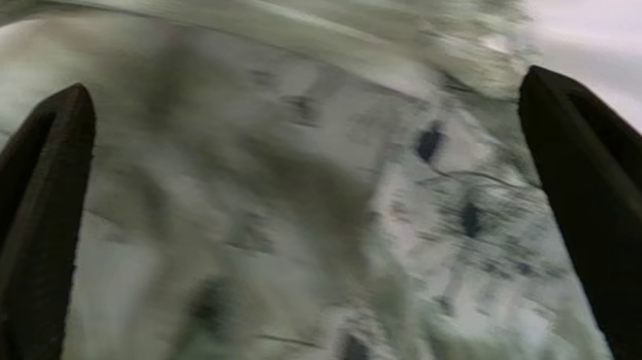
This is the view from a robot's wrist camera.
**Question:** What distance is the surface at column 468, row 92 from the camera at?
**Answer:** 36.8cm.

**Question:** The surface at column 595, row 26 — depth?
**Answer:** 41.3cm.

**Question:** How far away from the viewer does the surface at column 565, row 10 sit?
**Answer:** 41.3cm.

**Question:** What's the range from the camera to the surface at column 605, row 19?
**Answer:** 41.5cm.

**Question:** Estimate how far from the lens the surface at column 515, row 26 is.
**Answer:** 37.3cm.

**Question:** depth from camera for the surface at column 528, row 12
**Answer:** 41.0cm.

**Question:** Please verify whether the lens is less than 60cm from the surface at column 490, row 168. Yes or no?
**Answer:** Yes.

